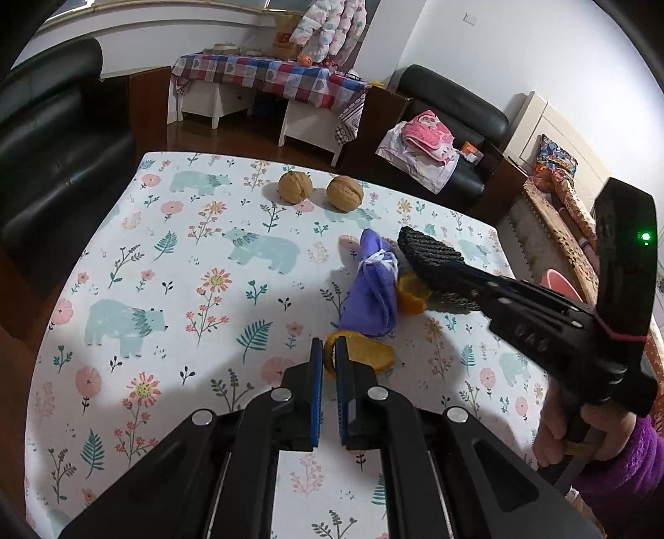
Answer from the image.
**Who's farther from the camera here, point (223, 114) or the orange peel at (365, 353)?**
Point (223, 114) lies farther out.

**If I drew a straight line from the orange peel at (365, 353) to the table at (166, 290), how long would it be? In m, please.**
About 0.142 meters, straight-line.

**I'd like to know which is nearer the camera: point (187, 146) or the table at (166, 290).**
The nearer one is the table at (166, 290).

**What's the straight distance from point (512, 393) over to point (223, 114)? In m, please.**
1.954 meters or so.

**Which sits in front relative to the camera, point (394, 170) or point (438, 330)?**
Going with point (438, 330).

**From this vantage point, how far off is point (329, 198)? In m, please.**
About 0.255 meters from the camera.

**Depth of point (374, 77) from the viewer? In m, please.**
Point (374, 77) sits about 1.344 meters away.

